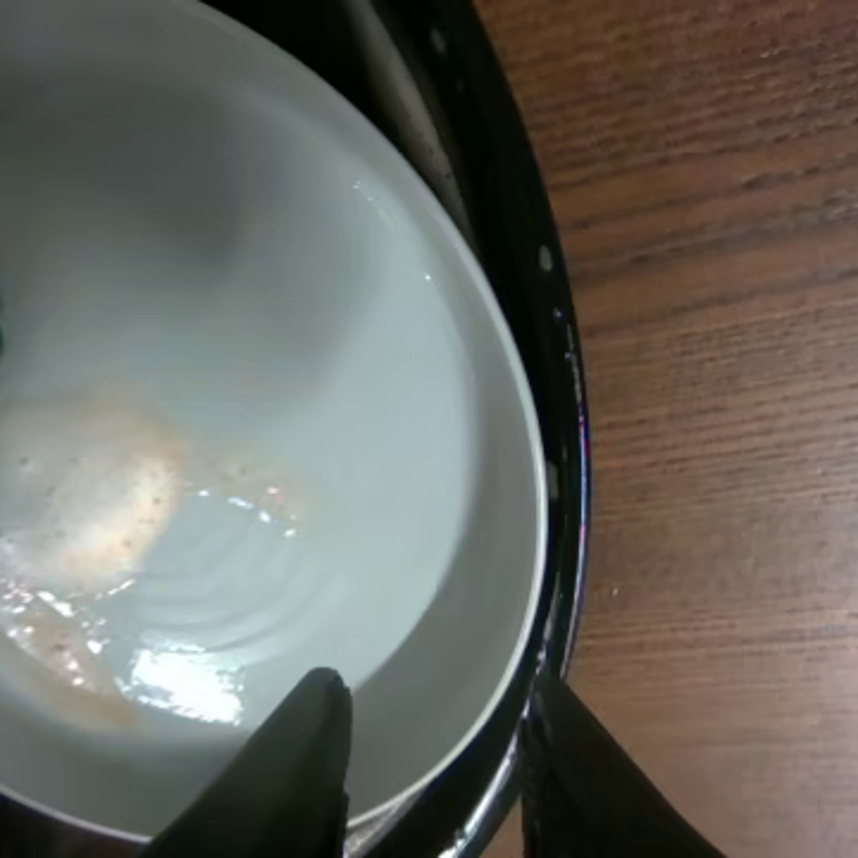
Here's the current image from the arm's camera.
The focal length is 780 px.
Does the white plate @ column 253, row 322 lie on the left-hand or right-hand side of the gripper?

left

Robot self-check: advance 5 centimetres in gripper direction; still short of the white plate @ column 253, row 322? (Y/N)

Y

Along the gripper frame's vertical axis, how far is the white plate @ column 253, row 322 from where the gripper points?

up 2.5 centimetres

